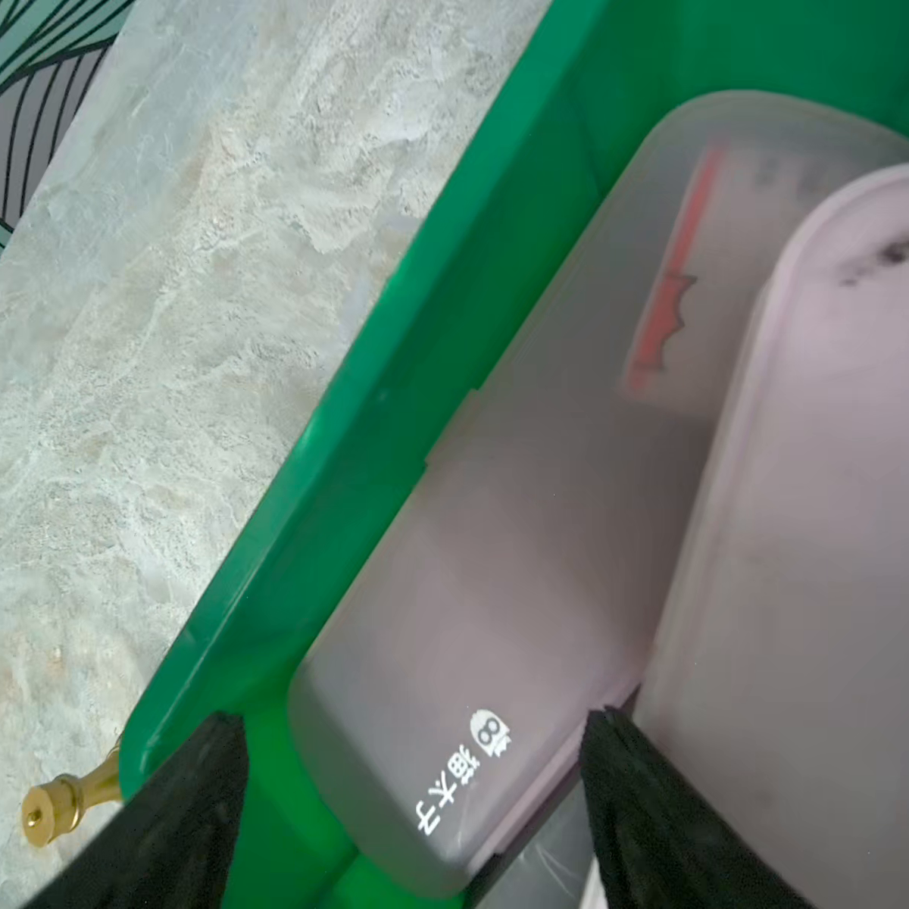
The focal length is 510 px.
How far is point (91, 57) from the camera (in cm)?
27.5
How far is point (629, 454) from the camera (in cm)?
12.6
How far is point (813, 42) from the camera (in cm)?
11.2
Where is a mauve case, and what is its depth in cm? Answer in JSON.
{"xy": [513, 553], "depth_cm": 13.8}
